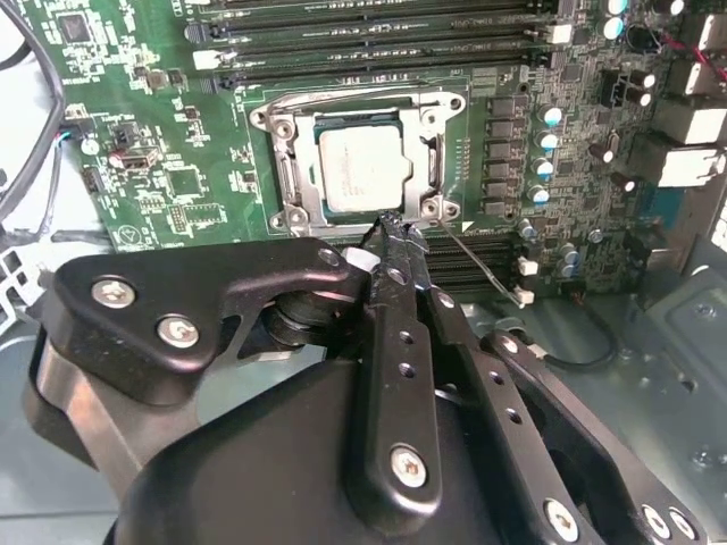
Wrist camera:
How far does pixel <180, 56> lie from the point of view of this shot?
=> 20.2 centimeters from the camera.
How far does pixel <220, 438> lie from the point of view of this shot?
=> 6.1 centimeters from the camera.
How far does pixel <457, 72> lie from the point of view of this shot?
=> 20.6 centimeters from the camera.
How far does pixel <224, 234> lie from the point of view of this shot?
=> 25.0 centimeters from the camera.
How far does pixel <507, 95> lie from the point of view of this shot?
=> 21.1 centimeters from the camera.
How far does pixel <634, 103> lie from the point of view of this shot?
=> 21.2 centimeters from the camera.
